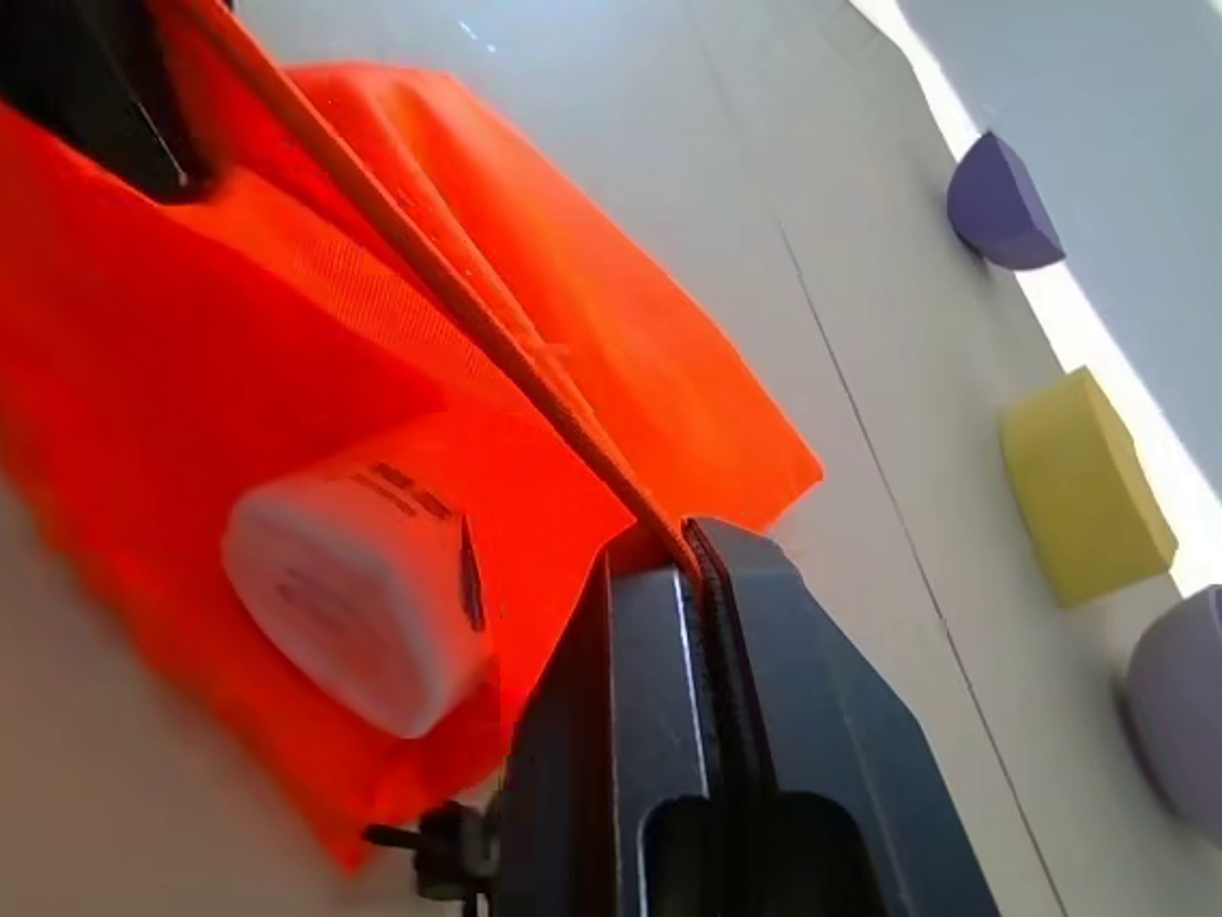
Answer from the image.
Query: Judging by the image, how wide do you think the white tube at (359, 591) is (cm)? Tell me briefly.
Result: Measured across, the white tube at (359, 591) comes to 4.1 cm.
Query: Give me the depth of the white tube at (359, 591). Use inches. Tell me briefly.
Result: Measured from the camera, the white tube at (359, 591) is 4.7 in away.
